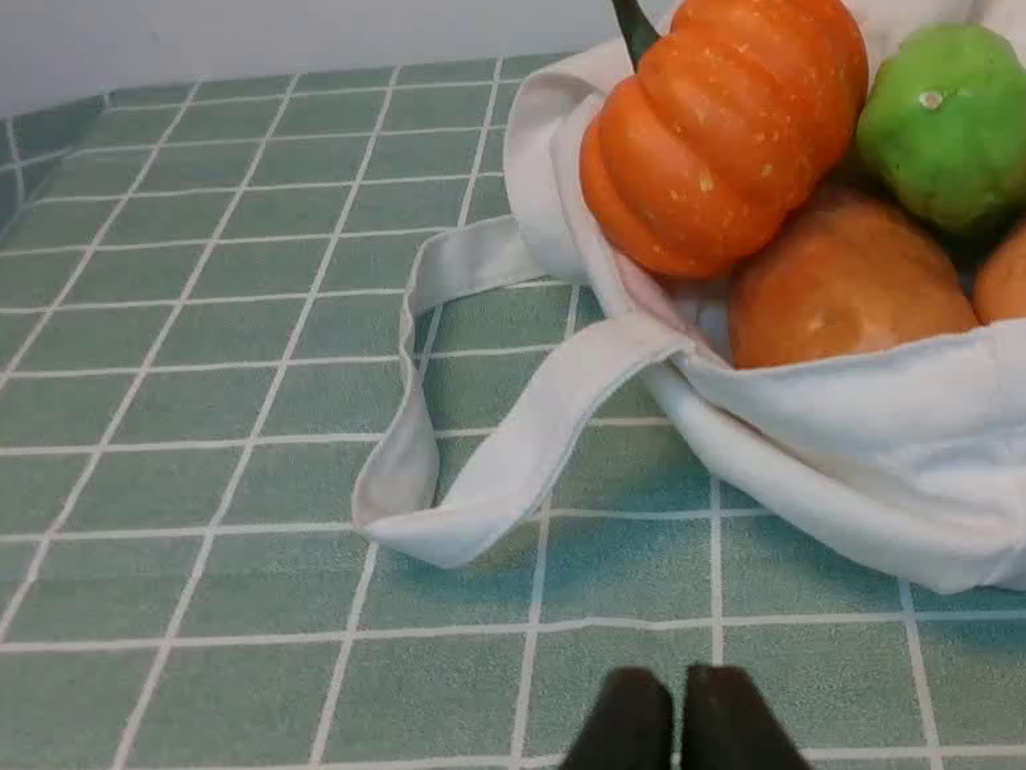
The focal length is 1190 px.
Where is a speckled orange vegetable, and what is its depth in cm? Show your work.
Position in the image: (718, 135)
Edges: (590, 124), (855, 124)
Size in the image = 855 - 590 = 265 px
Real size ≈ 6.6 cm
Depth = focal length · real size / size in the image = 1190 · 6.6 / 265 = 29.6 cm
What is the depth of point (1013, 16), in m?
0.328
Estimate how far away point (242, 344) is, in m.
0.395
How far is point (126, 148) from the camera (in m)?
0.506
